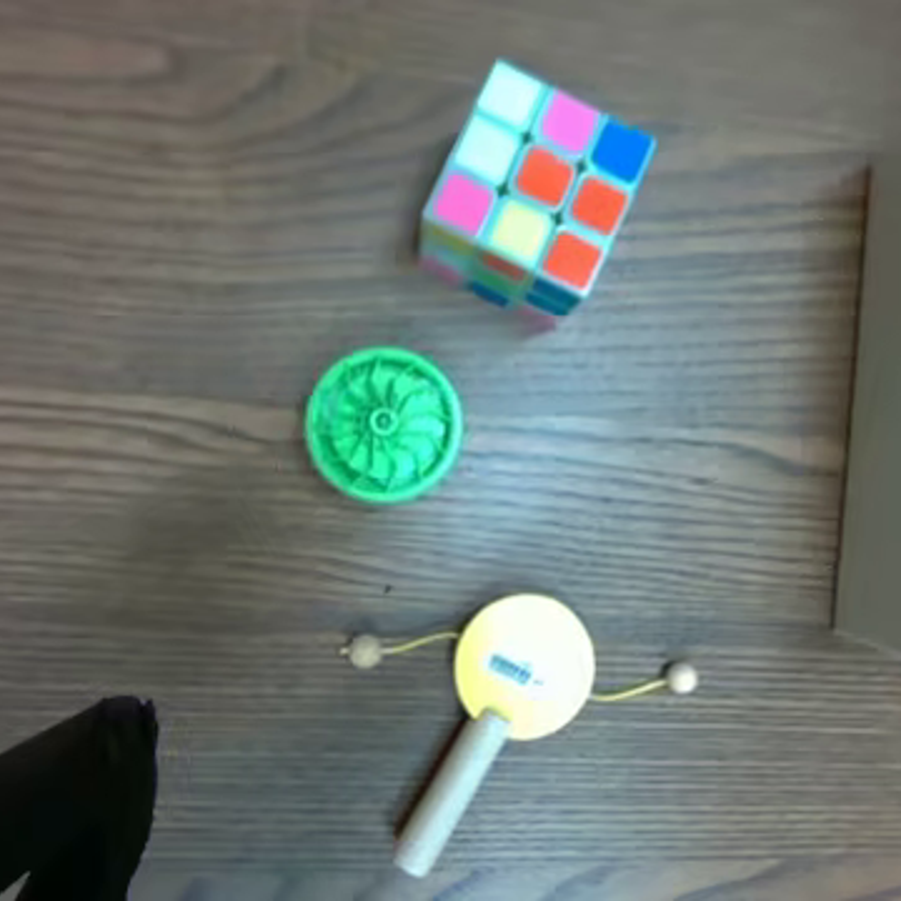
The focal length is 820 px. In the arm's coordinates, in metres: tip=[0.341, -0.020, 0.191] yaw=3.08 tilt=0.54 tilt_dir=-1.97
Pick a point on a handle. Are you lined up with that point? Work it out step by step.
Handle: at (429, 829)
Spot straight below the gripper: (443, 576)
Gap right in the picture ≈ -0.004 m
Gap up in the picture ≈ -0.082 m
Picture right, in the arm's axes = (cos(yaw), sin(yaw)) = (cos(3.08), sin(3.08)) = (-0.998, 0.062)
Picture up, in the arm's axes = (-sin(yaw), cos(yaw)) = (-0.062, -0.998)
Move = gap right × picture right + gap up × picture up = -0.004 × (-0.998, 0.062) + (-0.082) × (-0.062, -0.998) = (0.009, 0.082) m
Target = tip + move = (0.341, -0.020) + (0.009, 0.082) = (0.350, 0.062) m
Distance to move = √(0.009² + 0.082²) = 0.082 m
Lined up (within 0.02 m)? 0.082 ≥ 0.02, so no
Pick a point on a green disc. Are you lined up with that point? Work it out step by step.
Green disc: at (384, 421)
Spot straight below the gripper: (443, 576)
Gap right in the picture ≈ -0.021 m
Gap up in the picture ≈ 0.053 m
Picture right, in the arm's axes = (cos(yaw), sin(yaw)) = (cos(3.08), sin(3.08)) = (-0.998, 0.062)
Picture up, in the arm's axes = (-sin(yaw), cos(yaw)) = (-0.062, -0.998)
Move = gap right × picture right + gap up × picture up = -0.021 × (-0.998, 0.062) + 0.053 × (-0.062, -0.998) = (0.018, -0.054) m
Target = tip + move = (0.341, -0.020) + (0.018, -0.054) = (0.359, -0.074) m
Distance to move = √(0.018² + (-0.054)²) = 0.057 m
Lined up (within 0.02 m)? 0.057 ≥ 0.02, so no
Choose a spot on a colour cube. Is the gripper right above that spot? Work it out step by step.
Colour cube: at (539, 178)
Spot straight below the gripper: (443, 576)
Gap right in the picture ≈ 0.023 m
Gap up in the picture ≈ 0.125 m
Picture right, in the arm's axes = (cos(yaw), sin(yaw)) = (cos(3.08), sin(3.08)) = (-0.998, 0.062)
Picture up, in the arm's axes = (-sin(yaw), cos(yaw)) = (-0.062, -0.998)
Move = gap right × picture right + gap up × picture up = 0.023 × (-0.998, 0.062) + 0.125 × (-0.062, -0.998) = (-0.031, -0.123) m
Target = tip + move = (0.341, -0.020) + (-0.031, -0.123) = (0.310, -0.143) m
Distance to move = √((-0.031)² + (-0.123)²) = 0.127 m
Lined up (within 0.02 m)? 0.127 ≥ 0.02, so no
